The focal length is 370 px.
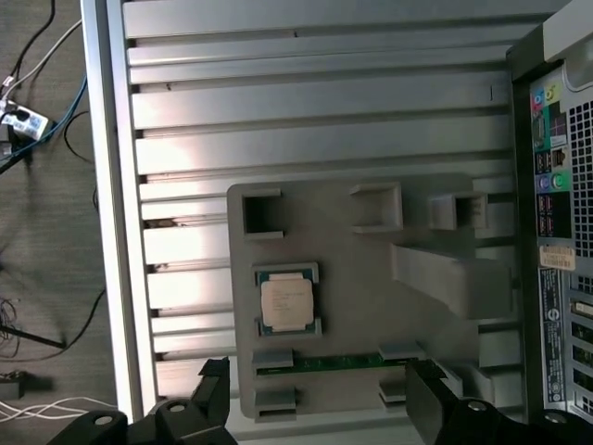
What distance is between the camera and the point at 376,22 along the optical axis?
1.058 feet

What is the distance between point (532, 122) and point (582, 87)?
0.172ft

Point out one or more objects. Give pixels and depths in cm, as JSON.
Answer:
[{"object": "fixture", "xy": [371, 306], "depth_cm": 32.4}, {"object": "cpu", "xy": [286, 302], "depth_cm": 30.7}]

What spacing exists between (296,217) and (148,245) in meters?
0.133

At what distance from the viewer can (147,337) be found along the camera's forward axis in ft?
1.065

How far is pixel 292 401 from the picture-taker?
302mm

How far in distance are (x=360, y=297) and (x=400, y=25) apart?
0.800 feet

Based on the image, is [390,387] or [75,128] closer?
[390,387]

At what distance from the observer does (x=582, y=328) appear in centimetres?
29.3

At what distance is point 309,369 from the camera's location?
0.301 m

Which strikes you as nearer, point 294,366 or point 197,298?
point 294,366

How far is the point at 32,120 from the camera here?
1.079 metres

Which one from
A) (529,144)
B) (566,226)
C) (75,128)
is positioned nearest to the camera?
(566,226)

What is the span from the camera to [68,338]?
3.707ft

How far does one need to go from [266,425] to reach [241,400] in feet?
0.118

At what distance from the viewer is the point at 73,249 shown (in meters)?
1.120

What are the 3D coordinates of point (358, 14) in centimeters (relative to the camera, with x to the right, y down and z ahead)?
(5.5, -18.8, 32.2)

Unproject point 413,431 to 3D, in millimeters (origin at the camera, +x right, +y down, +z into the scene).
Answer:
(109, 189, 336)
